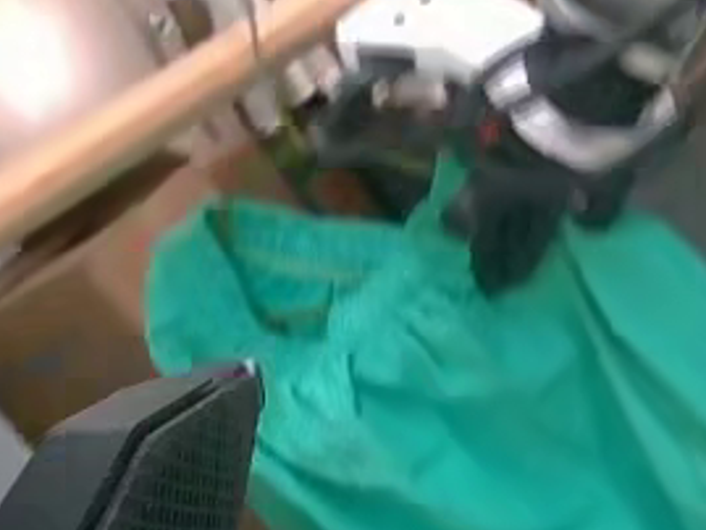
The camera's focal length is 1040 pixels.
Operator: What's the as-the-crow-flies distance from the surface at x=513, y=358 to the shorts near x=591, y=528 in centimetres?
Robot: Approximately 8.4 centimetres.
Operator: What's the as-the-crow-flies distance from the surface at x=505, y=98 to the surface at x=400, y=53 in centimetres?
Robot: Approximately 4.3 centimetres.
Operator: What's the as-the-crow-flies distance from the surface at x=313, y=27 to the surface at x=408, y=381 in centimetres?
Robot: Approximately 13.5 centimetres.
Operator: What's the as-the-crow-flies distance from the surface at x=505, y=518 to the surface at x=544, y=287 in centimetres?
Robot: Approximately 9.3 centimetres.
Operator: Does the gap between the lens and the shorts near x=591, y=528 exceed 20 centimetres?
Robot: Yes.
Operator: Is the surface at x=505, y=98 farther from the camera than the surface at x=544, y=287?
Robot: No.
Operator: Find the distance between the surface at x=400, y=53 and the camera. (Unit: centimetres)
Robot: Approximately 35.6 centimetres.
